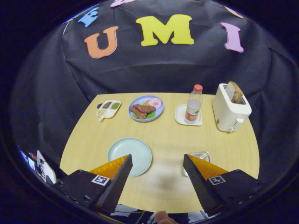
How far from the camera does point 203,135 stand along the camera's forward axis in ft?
1.28

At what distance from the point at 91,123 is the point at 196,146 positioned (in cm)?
62.3

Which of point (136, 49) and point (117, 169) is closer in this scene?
point (117, 169)

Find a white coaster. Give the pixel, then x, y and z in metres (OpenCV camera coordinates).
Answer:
[180, 116], at (0.157, 0.028, 0.493)

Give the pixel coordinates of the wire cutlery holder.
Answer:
[199,154]

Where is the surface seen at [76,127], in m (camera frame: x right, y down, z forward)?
(-0.545, 0.124, 0.577)

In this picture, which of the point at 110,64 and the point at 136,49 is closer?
the point at 136,49

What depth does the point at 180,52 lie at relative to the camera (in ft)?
1.60

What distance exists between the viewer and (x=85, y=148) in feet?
1.46

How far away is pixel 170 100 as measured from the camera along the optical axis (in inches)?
23.85

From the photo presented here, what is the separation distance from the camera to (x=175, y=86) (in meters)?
0.69

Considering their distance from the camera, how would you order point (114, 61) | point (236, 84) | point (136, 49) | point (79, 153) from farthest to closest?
point (114, 61) > point (136, 49) > point (79, 153) > point (236, 84)

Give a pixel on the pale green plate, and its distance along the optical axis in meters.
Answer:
[131,151], 0.405 meters

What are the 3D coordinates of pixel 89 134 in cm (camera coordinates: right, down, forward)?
(-36.5, 15.6, 50.9)

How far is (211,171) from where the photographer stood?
7.2 cm

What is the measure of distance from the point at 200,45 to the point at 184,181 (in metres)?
0.80

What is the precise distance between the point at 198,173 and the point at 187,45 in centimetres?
66.8

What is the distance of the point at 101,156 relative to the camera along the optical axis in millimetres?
402

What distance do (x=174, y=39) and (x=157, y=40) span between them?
10.0cm

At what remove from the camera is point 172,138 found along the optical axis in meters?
0.42
